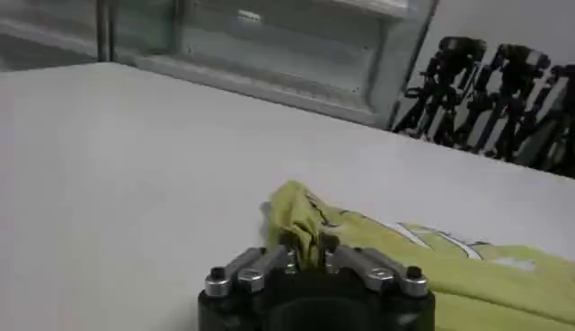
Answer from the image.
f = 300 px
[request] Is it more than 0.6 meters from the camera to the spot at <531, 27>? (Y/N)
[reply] Y
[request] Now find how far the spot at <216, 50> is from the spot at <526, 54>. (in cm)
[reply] about 126.6 centimeters
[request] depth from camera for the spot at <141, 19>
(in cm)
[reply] about 109.0 centimeters
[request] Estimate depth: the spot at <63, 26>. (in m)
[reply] about 1.124 meters
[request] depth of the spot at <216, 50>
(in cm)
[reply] about 134.8 centimeters
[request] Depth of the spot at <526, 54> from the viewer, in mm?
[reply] about 1138 millimeters
